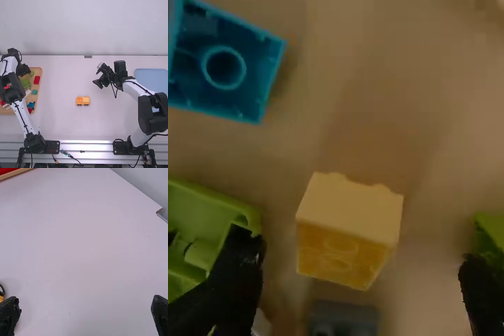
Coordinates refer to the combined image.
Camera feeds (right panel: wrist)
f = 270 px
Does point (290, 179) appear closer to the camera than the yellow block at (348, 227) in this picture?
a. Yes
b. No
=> b. No
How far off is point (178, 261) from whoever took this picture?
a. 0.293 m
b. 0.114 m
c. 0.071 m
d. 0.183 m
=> b. 0.114 m
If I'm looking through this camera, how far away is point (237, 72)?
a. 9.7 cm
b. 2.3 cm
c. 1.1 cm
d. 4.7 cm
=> a. 9.7 cm
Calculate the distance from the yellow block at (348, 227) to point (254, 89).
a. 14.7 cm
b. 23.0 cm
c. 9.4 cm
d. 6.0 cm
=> d. 6.0 cm
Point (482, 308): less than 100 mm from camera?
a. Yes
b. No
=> a. Yes
